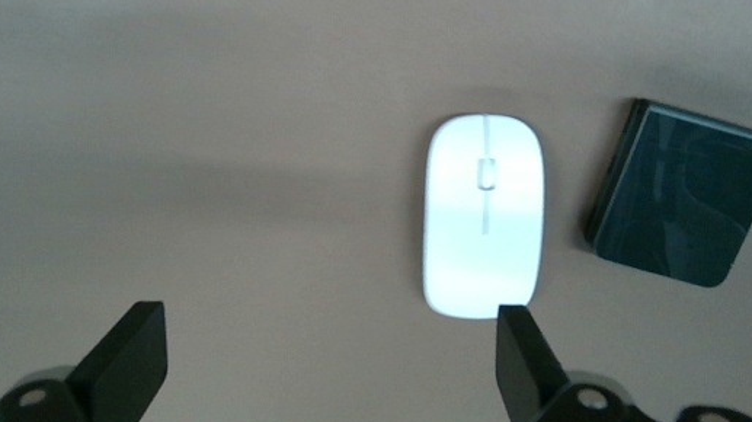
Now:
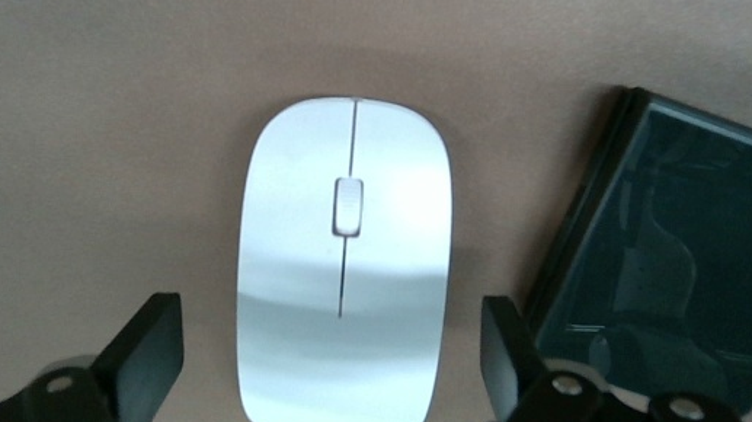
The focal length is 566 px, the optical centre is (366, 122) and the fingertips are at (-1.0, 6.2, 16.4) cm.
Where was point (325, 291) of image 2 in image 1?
[475, 220]
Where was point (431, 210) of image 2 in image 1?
[531, 173]
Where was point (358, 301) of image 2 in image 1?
[495, 226]
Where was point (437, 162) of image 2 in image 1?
[532, 148]
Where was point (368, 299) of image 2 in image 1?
[500, 225]
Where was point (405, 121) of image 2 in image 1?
[513, 126]
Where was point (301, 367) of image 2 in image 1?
[465, 261]
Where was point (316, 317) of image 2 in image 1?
[471, 234]
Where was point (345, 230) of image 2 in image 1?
[485, 186]
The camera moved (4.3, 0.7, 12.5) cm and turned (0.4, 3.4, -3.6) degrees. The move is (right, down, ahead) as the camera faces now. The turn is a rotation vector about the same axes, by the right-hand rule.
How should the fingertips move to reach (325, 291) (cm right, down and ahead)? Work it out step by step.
Same point in image 1: (475, 220)
Lens distortion: small
Corrected for the turn = (475, 220) rotated by (-0.4, -3.4, 3.6) degrees = (434, 229)
Disparity in x = 434 − 325 = 109 px
Pixels from centre = 434 − 366 = 68 px
Depth = (focal length × move right − pixels from centre × move ahead) ÷ disparity = (566 × 4.3 − 68 × 12.5) ÷ 109 = (2433.8 − 850) ÷ 109 = 1583.8 ÷ 109 = 14.5 cm
Right of the camera = (x − centre x) × depth ÷ focal length = (325 − 366) × 14.5 ÷ 566 = -1.1 cm
Down from the camera = (y − centre y) × depth ÷ focal length = (291 − 122) × 14.5 ÷ 566 = 4.3 cm
From the fingertips = (right, down, depth) − fingertips = (-1.1, 4.3, 14.5) − (-1.0, 6.2, 16.4) = (-0.1, -1.9, -1.9) cm
Would the fingertips close on that exact spot? no
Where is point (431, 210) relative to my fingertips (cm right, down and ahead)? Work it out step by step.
Same point in image 1: (531, 173)
Lens distortion: small
Corrected for the turn = (531, 173) rotated by (-0.4, -3.4, 3.6) degrees = (492, 185)
Disparity in x = 492 − 431 = 61 px
Pixels from centre = 492 − 366 = 126 px
Depth = (focal length × move right − pixels from centre × move ahead) ÷ disparity = (566 × 4.3 − 126 × 12.5) ÷ 61 = (2433.8 − 1575) ÷ 61 = 858.8 ÷ 61 = 14.1 cm
Right of the camera = (x − centre x) × depth ÷ focal length = (431 − 366) × 14.1 ÷ 566 = 1.6 cm
Down from the camera = (y − centre y) × depth ÷ focal length = (210 − 122) × 14.1 ÷ 566 = 2.2 cm
From the fingertips = (right, down, depth) − fingertips = (1.6, 2.2, 14.1) − (-1.0, 6.2, 16.4) = (2.6, -4.0, -2.3) cm
Would the fingertips close on that exact spot? no
